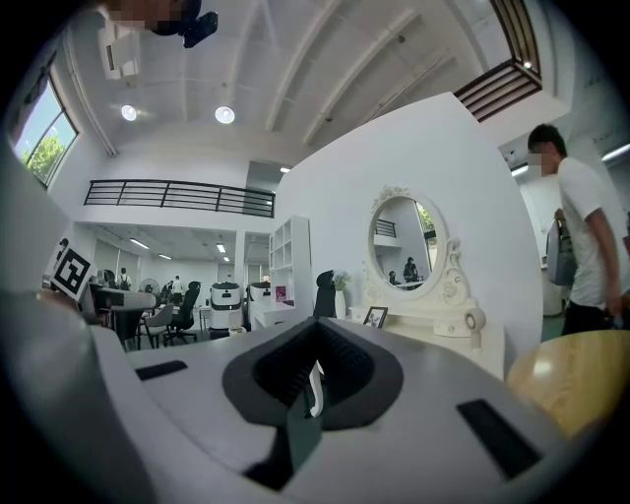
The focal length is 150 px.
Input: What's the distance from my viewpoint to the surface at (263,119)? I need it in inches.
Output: 160.7 inches
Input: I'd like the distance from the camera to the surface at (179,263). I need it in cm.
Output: 435.6 centimeters
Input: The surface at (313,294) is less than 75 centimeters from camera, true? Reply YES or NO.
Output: NO
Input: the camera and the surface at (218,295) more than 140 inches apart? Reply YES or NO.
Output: NO
